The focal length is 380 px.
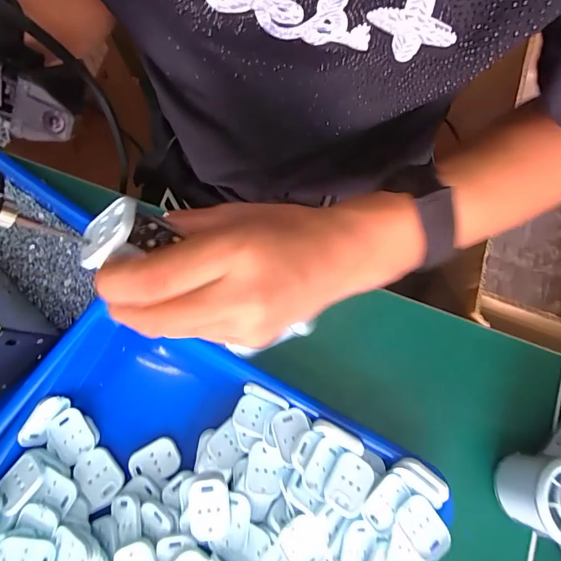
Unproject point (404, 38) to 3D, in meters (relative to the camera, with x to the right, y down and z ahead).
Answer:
(0.061, -0.119, 0.184)

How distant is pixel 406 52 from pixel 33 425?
0.362 m

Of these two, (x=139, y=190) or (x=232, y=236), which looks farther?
(x=139, y=190)

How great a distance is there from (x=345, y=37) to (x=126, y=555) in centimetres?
36.0

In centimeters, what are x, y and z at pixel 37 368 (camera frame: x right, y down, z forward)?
(-19.3, 7.0, 30.0)

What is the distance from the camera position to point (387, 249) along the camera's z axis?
22.2 centimetres

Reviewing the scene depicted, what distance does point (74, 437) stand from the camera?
31.0 centimetres

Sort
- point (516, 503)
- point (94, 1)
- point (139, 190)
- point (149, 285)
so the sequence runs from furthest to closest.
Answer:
point (139, 190), point (516, 503), point (94, 1), point (149, 285)

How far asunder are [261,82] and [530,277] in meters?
0.727

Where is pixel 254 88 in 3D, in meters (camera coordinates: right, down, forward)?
(-0.019, -0.140, 0.275)

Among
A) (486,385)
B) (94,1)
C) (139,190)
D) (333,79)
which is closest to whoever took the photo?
(333,79)

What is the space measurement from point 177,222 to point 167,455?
8.14 inches

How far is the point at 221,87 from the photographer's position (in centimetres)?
28.6

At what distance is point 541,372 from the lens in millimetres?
354

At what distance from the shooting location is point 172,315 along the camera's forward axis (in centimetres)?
17.2

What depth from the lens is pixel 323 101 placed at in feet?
0.827

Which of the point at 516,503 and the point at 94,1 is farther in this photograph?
the point at 516,503

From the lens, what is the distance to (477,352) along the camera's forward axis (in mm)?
383

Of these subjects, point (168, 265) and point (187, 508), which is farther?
point (187, 508)

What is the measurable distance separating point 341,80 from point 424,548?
326mm

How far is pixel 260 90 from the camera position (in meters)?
0.274

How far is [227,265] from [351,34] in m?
0.137

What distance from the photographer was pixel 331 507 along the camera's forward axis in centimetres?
27.6
